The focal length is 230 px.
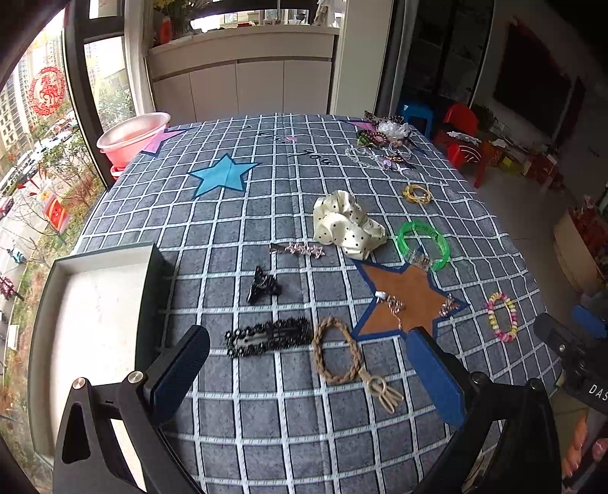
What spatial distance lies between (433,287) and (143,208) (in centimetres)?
44.2

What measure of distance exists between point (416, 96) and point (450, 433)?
2.06 m

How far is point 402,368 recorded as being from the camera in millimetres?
200

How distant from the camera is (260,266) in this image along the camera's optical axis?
0.25 meters

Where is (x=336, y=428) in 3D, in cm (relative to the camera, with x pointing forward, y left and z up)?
(16.6, -2.6, -14.8)

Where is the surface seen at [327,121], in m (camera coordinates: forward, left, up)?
(0.523, -0.052, 0.353)

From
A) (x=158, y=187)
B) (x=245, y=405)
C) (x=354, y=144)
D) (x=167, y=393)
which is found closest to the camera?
(x=167, y=393)

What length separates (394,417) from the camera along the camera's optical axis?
0.17 m

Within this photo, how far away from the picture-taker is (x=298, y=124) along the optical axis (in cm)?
50.8

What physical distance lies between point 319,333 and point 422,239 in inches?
8.03

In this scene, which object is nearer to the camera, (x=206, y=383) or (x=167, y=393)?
(x=167, y=393)

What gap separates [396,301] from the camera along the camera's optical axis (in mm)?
237

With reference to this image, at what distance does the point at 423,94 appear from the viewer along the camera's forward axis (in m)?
1.39

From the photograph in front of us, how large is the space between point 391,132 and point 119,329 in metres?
0.60

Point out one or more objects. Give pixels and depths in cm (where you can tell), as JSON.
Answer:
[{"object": "checked tablecloth", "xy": [266, 425], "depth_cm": 16.4}, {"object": "black beaded hair clip", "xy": [268, 337], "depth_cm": 21.0}, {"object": "braided brown bracelet", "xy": [338, 355]}, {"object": "pink basin", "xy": [133, 136]}]

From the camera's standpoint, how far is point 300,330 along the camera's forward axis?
21.6 cm

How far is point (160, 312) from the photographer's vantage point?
0.711ft

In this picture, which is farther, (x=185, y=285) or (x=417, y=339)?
(x=185, y=285)
